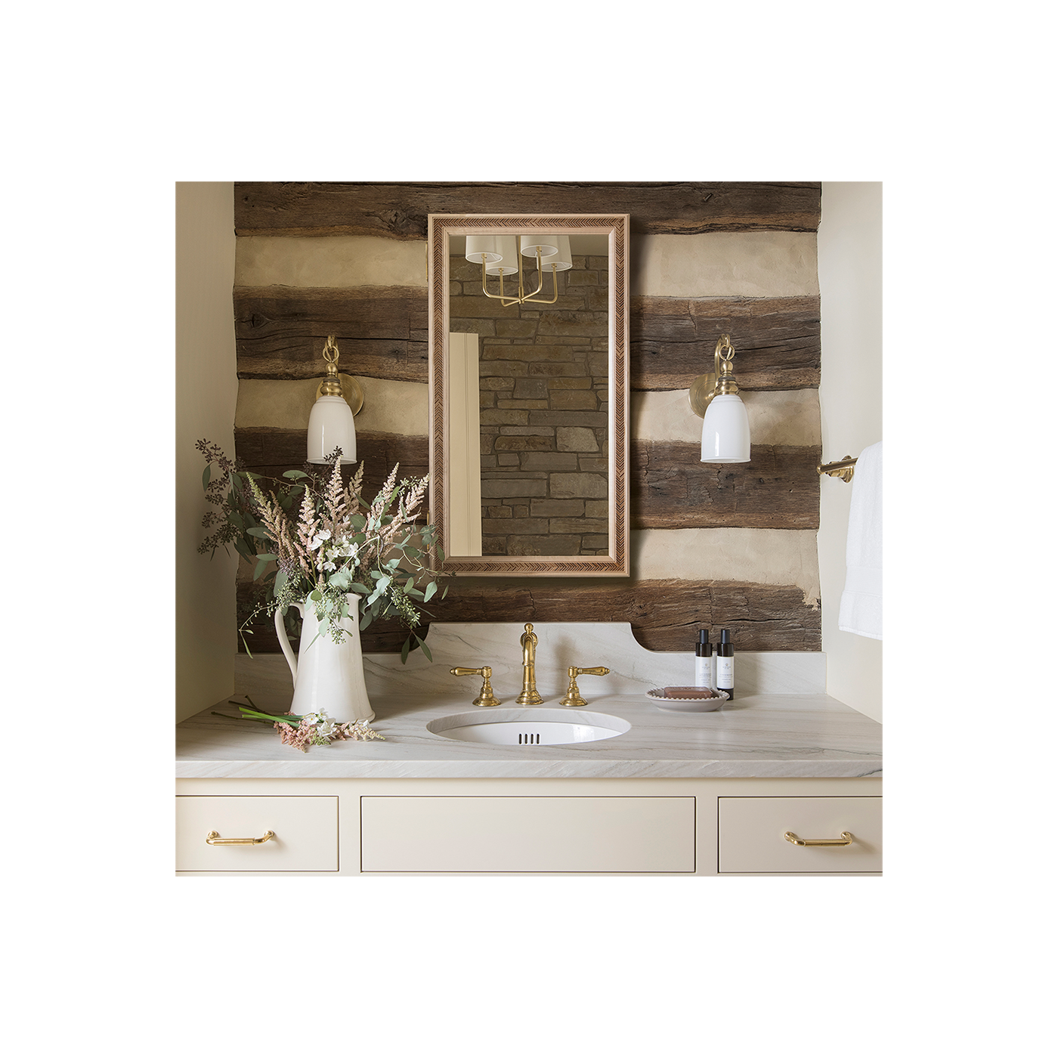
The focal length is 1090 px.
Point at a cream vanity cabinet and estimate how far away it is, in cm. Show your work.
Position in the image: (531, 825)
Endpoints: (177, 830), (880, 825)
Size in the image = sqrt((880 - 177)^2 + (830 - 825)^2) = 703 px
Actual size: about 133.2 cm
Distance = focal length * actual size / size in the image = 1090 * 133.2 / 703 = 206.5 cm
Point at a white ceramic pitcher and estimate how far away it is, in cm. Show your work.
Position in the image: (327, 668)
Endpoints: (301, 602), (347, 722)
Size in the image = sqrt((347 - 301)^2 + (722 - 602)^2) = 129 px
Actual size: about 26.6 cm
Distance = focal length * actual size / size in the image = 1090 * 26.6 / 129 = 224.8 cm
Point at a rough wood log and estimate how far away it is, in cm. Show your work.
Position in the image: (523, 198)
Endpoints: (235, 206), (819, 202)
Size in the image = sqrt((819 - 235)^2 + (206 - 202)^2) = 584 px
Actual size: about 141.5 cm
Distance = focal length * actual size / size in the image = 1090 * 141.5 / 584 = 264.1 cm
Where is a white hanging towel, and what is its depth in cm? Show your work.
Position in the image: (864, 549)
Endpoints: (859, 634), (870, 446)
Size in the image = sqrt((870 - 859)^2 + (634 - 446)^2) = 188 px
Actual size: about 39.9 cm
Distance = focal length * actual size / size in the image = 1090 * 39.9 / 188 = 231.3 cm
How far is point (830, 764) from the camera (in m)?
2.067
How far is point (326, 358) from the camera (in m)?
2.617
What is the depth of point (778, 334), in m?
2.667
